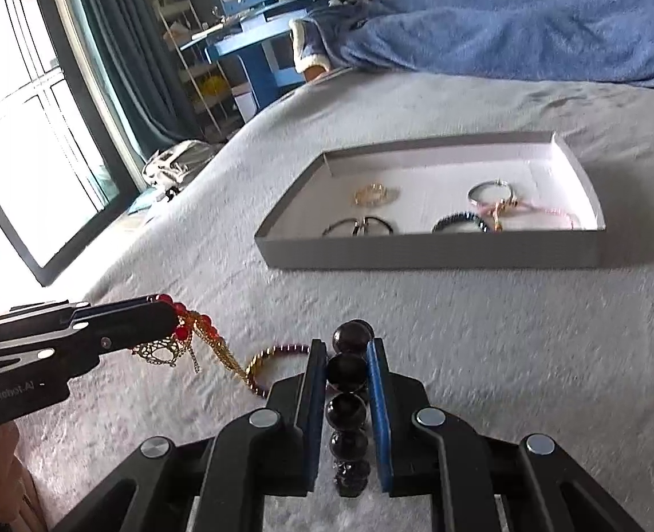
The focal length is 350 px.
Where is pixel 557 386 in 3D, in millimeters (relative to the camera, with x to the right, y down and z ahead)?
(131, 69, 161)

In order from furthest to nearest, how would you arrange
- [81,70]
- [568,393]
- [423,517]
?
[81,70]
[568,393]
[423,517]

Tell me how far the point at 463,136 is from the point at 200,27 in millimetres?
2187

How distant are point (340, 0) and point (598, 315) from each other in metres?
1.584

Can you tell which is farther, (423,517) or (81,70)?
(81,70)

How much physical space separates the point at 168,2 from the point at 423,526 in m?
2.535

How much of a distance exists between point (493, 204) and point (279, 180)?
11.98 inches

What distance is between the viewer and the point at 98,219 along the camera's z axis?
1.779 metres

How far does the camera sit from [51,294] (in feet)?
4.674

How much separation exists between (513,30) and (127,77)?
5.974 ft

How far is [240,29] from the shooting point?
1377 millimetres

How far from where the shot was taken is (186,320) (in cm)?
16.5

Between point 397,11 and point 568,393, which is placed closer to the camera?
point 568,393

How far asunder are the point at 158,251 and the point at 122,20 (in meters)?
1.885

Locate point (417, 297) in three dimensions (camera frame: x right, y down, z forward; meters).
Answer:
(0.066, 0.023, 0.251)

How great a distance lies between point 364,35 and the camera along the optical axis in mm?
881

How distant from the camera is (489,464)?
59 millimetres

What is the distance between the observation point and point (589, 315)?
0.608ft

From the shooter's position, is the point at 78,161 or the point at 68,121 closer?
the point at 68,121

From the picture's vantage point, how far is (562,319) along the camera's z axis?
19.3 cm

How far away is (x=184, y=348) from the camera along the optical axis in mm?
171

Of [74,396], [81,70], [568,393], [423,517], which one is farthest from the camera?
[81,70]

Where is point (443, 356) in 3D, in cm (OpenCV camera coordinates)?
(7.2, 5.6, 20.6)
